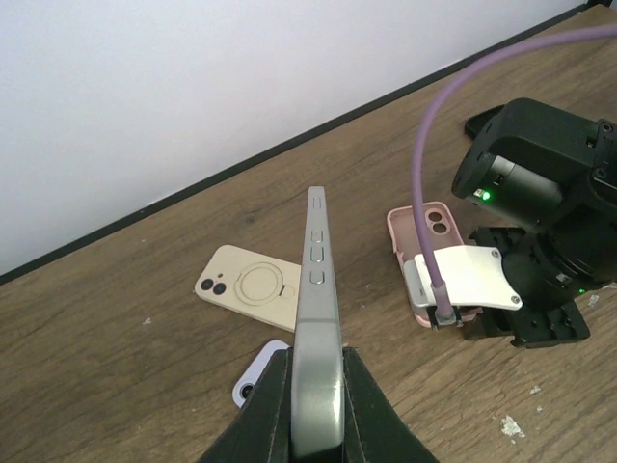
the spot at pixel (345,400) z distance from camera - 70 millimetres
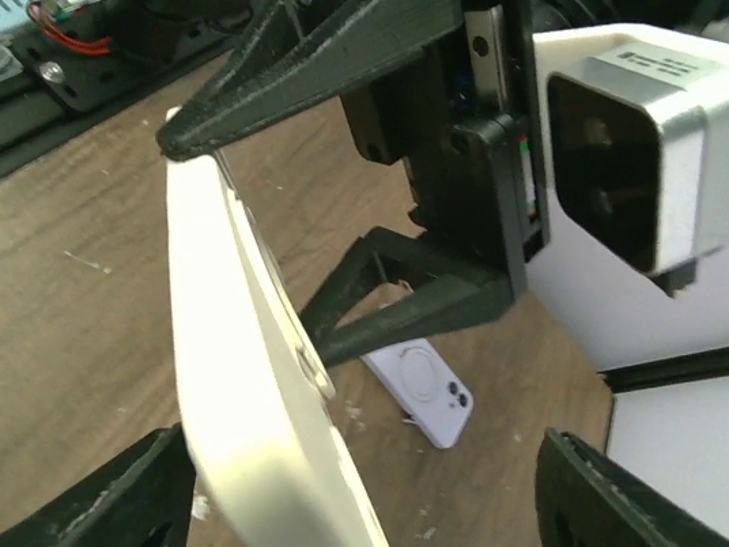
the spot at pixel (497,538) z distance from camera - 560 millimetres
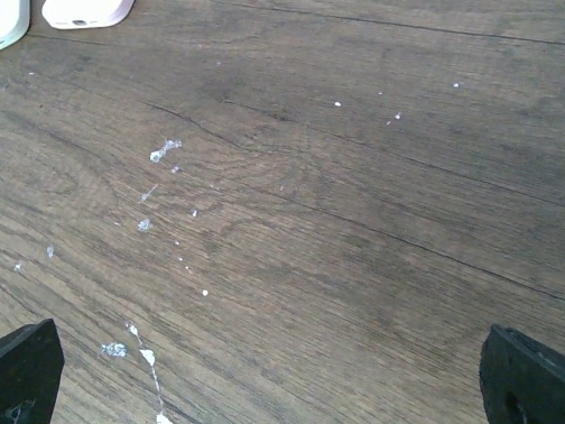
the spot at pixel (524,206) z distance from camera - 192 millimetres
